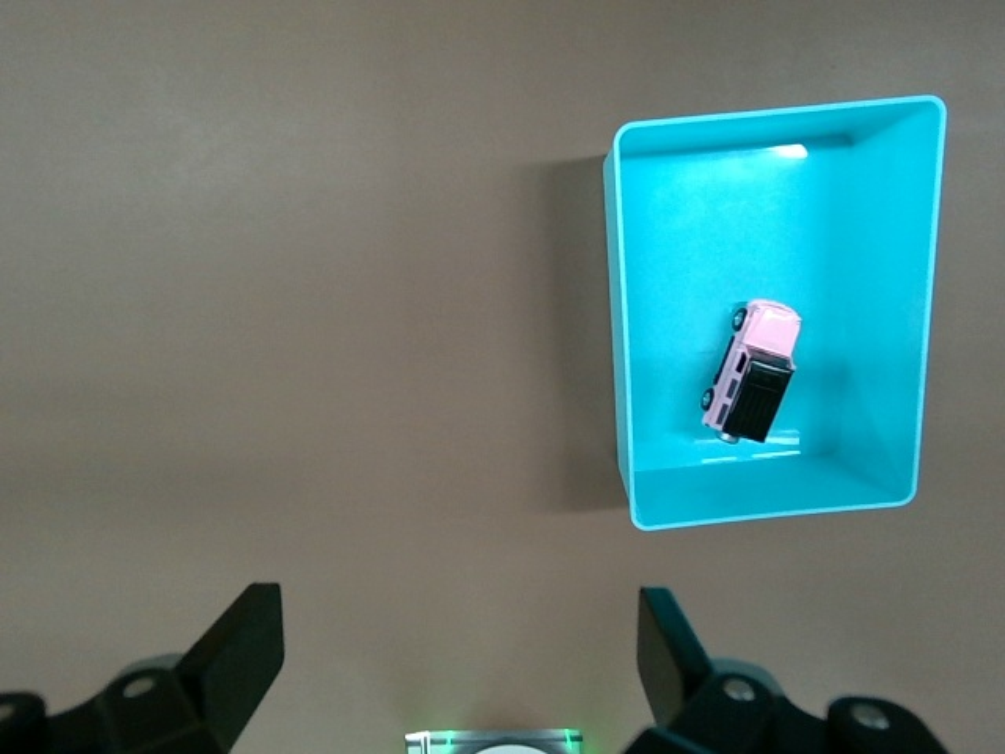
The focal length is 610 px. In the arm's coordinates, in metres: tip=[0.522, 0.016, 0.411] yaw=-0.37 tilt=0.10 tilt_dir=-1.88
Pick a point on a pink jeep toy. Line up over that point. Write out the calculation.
Pink jeep toy: at (741, 401)
Going straight down, the gripper lands at: (487, 350)
Gap right in the picture ≈ 0.224 m
Gap up in the picture ≈ -0.041 m
Picture right, in the arm's axes = (cos(yaw), sin(yaw)) = (cos(-0.37), sin(-0.37)) = (0.932, -0.362)
Picture up, in the arm's axes = (-sin(yaw), cos(yaw)) = (0.362, 0.932)
Move = gap right · picture right + gap up · picture up = 0.224 · (0.932, -0.362) + (-0.041) · (0.362, 0.932) = (0.194, -0.119) m
Target = tip + move = (0.522, 0.016) + (0.194, -0.119) = (0.716, -0.103) m
Distance to move = √(0.194² + (-0.119)²) = 0.228 m
Lined up to begin with (within 0.02 m)? 0.228 ≥ 0.02, so no
